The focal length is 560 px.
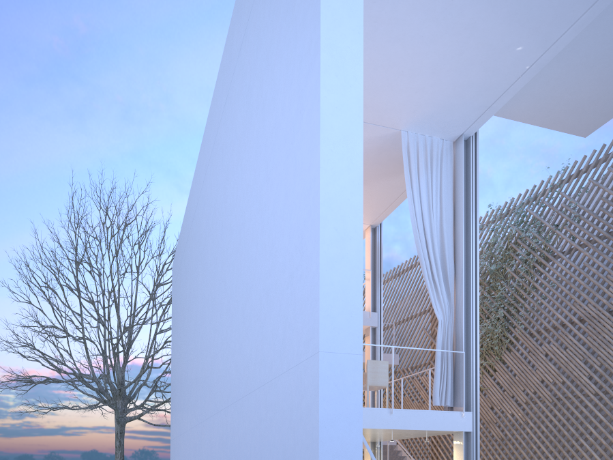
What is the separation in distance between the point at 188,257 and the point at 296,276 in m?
5.00

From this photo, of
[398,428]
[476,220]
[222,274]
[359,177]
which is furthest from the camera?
[476,220]

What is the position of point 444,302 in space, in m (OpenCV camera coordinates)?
(1.17, 0.57, 4.89)

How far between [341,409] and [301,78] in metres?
1.55

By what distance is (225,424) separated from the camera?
4131 millimetres

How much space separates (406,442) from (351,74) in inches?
255

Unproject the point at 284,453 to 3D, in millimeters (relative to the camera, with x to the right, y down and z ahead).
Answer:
(-109, 1014, 2543)

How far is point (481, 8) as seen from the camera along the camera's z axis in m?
4.21

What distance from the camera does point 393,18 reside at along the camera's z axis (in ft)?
14.1

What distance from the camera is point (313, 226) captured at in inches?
100

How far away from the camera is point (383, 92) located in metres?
4.92

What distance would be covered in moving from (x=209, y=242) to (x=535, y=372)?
376 centimetres

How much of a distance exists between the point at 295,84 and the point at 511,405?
4.77 meters

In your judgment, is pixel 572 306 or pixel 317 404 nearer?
pixel 317 404

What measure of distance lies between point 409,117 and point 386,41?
2.80 ft

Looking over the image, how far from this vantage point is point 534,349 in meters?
6.26

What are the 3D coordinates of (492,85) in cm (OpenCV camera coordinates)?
(137, -98, 484)

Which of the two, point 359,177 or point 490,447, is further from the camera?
point 490,447

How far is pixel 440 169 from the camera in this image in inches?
211

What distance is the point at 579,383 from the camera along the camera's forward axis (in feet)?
18.3

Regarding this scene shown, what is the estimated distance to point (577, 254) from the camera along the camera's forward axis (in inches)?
244

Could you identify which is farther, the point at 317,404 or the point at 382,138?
the point at 382,138

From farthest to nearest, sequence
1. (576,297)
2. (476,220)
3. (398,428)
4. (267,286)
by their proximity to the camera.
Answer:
(576,297) > (476,220) > (398,428) > (267,286)
